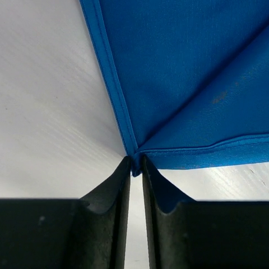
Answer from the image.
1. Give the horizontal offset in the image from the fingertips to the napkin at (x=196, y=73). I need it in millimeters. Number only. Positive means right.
34
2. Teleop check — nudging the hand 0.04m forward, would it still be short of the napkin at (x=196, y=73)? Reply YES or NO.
NO
